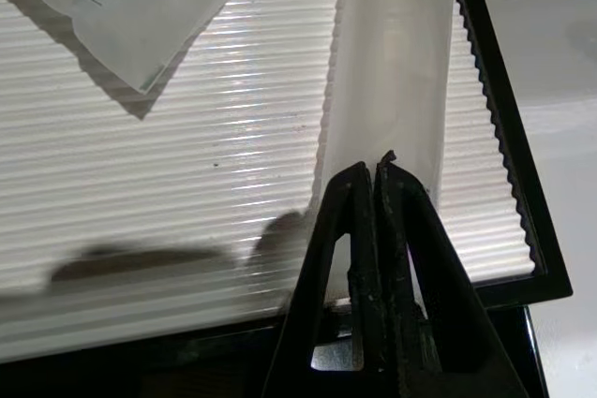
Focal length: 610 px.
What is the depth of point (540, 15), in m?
0.34
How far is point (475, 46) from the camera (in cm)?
20.3
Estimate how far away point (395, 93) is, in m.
0.17
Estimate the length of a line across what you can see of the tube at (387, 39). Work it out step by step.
Physical size ≈ 3.6 cm
Edges: (335, 34), (451, 47)
Apparent size = √((451 - 335)² + (47 - 34)²) = 117 px
